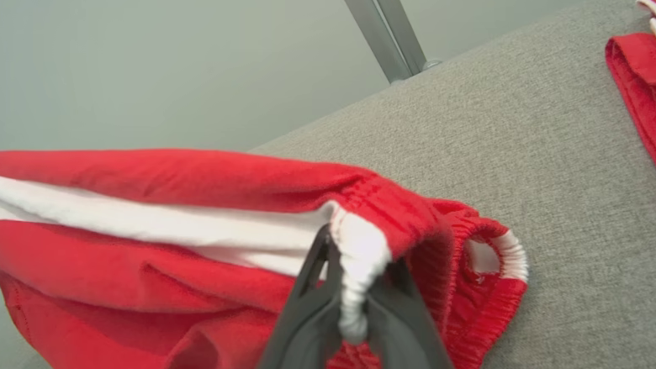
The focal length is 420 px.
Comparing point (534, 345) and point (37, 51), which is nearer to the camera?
point (534, 345)

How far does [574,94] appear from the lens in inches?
8.77

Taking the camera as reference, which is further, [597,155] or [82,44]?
[82,44]

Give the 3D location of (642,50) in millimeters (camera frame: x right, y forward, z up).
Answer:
(154, 197, 66)

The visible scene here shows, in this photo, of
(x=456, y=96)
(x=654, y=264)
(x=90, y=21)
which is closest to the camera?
(x=654, y=264)

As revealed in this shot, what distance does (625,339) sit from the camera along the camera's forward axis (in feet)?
0.423

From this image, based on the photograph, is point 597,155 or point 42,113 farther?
point 42,113

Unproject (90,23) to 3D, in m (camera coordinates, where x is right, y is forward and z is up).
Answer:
(-0.353, 0.624, 0.239)

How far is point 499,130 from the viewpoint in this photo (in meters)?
0.234

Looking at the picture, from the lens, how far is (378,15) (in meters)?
0.577

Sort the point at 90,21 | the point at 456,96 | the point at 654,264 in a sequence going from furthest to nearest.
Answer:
1. the point at 90,21
2. the point at 456,96
3. the point at 654,264

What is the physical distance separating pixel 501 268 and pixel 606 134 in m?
0.090

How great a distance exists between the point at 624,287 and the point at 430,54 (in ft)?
1.708

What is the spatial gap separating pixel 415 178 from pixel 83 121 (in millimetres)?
696

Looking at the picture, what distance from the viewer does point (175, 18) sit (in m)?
0.608

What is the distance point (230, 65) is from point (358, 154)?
423 millimetres

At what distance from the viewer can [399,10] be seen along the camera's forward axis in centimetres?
56.8

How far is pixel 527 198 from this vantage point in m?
0.189

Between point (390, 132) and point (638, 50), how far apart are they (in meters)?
0.150

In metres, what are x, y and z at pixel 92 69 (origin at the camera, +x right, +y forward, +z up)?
(-0.376, 0.670, 0.184)

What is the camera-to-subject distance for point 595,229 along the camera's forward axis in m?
0.161

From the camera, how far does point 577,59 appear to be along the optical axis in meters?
0.247

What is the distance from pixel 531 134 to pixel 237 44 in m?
0.511
